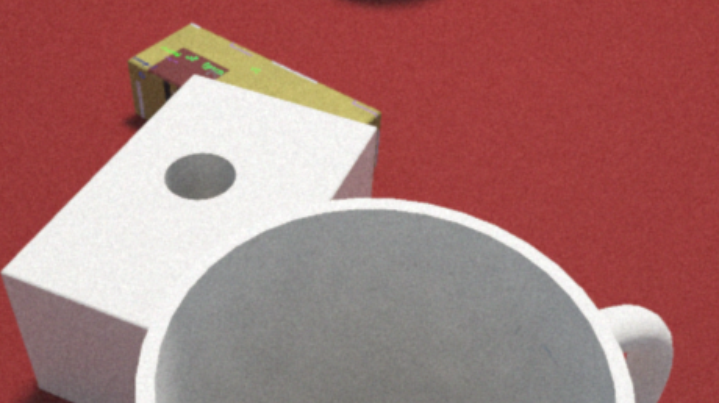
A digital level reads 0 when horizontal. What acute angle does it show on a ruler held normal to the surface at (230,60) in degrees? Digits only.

90

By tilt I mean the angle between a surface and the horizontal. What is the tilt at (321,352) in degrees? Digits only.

90

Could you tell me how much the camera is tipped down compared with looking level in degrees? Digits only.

43

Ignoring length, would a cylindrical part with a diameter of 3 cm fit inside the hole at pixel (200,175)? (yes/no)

No.

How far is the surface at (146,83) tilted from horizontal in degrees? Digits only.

90

